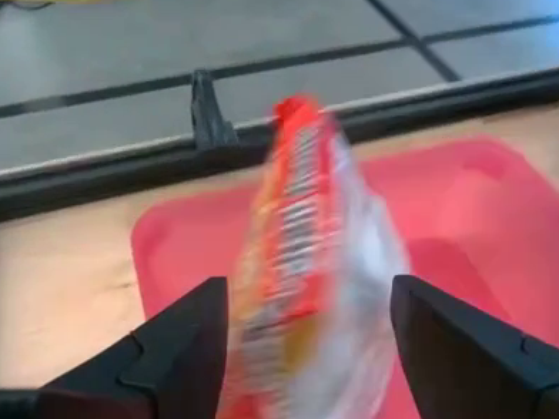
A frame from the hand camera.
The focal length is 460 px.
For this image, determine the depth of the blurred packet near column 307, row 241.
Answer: Around 0.133 metres.
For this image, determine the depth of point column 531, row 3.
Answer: Around 2.490 metres.
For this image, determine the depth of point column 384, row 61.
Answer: Around 2.043 metres.
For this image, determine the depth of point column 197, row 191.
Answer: Around 0.289 metres.
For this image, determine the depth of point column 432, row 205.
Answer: Around 0.251 metres.
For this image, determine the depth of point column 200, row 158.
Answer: Around 0.286 metres.
